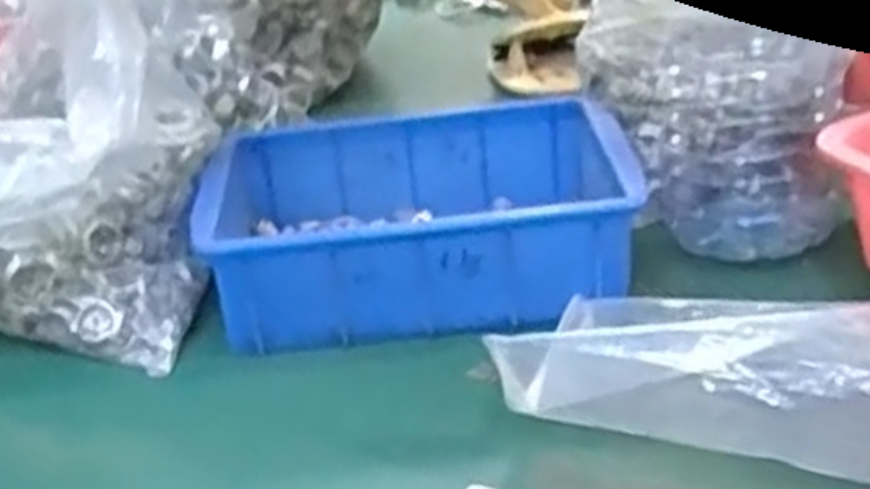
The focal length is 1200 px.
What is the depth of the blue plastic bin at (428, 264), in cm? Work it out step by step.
Edges: (192, 250), (646, 201)
Real size: about 27.3 cm
Size in pixels = sqrt((646 - 192)^2 + (250 - 201)^2) = 457 px
Distance = focal length * real size / size in pixels = 1200 * 27.3 / 457 = 71.7 cm
